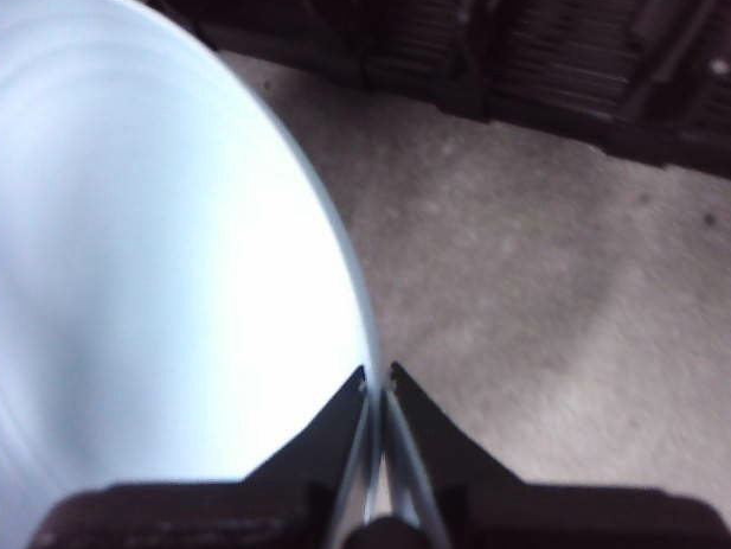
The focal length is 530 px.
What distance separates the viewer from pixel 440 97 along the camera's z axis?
0.234 meters

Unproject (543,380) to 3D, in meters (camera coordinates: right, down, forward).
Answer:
(0.075, 0.045, 0.224)

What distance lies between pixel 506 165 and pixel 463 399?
10.5 cm

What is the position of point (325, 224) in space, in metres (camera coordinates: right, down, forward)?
(-0.010, -0.012, 0.130)

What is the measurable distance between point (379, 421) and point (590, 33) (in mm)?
183

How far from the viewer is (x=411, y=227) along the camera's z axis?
250mm

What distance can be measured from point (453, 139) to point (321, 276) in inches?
5.05

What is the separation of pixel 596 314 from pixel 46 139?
21.1cm

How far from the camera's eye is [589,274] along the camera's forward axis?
0.715 ft

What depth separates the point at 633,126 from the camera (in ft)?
0.628

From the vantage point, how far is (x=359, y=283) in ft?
0.404

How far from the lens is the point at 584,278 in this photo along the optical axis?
8.61 inches

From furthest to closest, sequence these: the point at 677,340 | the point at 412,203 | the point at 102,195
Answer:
the point at 412,203 > the point at 677,340 > the point at 102,195

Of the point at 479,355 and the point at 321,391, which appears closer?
the point at 321,391

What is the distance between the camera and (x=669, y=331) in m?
0.206

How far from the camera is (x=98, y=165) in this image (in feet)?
0.579

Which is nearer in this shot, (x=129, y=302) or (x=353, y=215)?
(x=129, y=302)

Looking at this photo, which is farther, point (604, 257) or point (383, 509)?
point (383, 509)

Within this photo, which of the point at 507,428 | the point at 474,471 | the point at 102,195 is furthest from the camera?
the point at 507,428

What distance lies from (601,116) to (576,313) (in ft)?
0.256

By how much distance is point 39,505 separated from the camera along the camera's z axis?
19.8cm

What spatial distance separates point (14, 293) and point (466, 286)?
0.586ft

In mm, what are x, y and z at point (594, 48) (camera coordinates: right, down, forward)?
(91, -90, 212)
